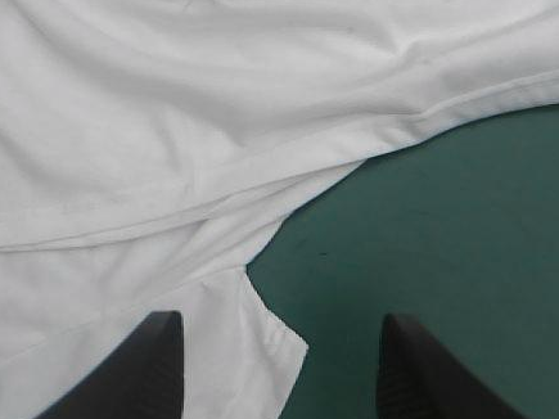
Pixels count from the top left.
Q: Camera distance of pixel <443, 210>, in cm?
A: Depth: 34.2 centimetres.
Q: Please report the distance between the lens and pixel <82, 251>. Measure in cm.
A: Pixel <82, 251> sits about 35.1 centimetres away.
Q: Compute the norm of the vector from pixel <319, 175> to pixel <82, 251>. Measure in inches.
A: My estimate is 5.4 inches.
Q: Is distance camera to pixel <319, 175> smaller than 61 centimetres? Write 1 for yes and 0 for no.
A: 1
